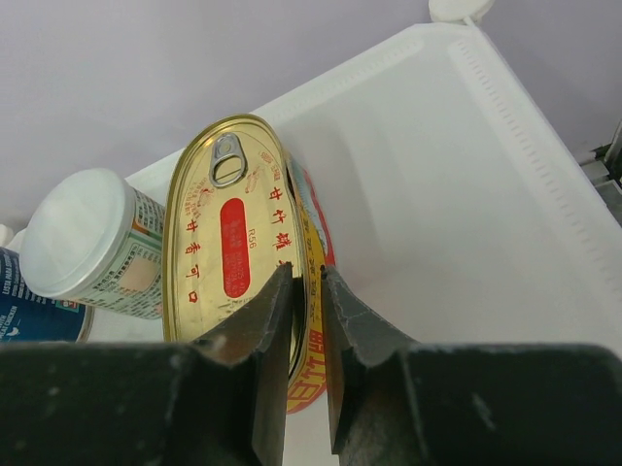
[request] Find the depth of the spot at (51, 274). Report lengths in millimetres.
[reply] 173
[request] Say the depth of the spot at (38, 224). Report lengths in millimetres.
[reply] 191
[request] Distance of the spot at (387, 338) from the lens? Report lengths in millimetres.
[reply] 80
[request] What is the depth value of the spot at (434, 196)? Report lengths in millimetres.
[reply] 178
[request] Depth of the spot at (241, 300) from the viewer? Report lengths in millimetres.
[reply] 159
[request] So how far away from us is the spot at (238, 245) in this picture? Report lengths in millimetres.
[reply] 170
